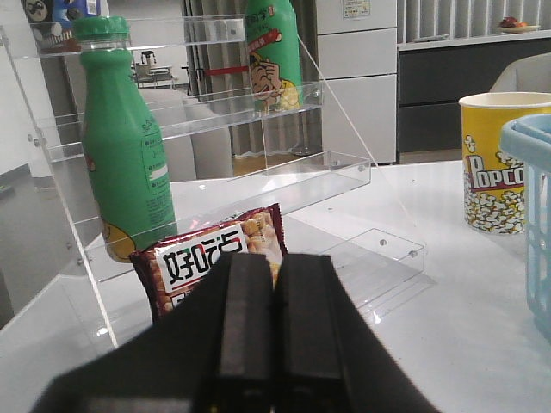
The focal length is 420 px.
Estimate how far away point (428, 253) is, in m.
0.54
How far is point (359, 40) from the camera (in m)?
3.06
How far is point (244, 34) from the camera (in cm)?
52.2
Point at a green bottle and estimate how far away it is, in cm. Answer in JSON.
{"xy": [125, 146], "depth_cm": 34.5}
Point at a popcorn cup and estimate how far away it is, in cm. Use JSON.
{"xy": [499, 164], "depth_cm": 53.5}
